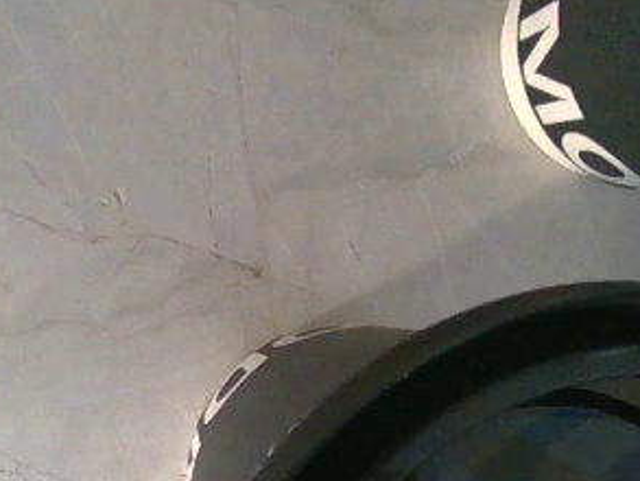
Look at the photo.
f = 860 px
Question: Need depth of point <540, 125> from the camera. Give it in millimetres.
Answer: Somewhere near 199 mm.

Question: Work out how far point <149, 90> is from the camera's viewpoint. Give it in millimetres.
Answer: About 187 mm from the camera.

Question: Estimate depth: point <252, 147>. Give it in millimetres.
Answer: The camera is 193 mm from point <252, 147>.

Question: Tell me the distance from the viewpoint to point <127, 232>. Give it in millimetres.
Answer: I'd estimate 186 mm.

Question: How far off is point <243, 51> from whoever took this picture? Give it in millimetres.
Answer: It's about 192 mm away.

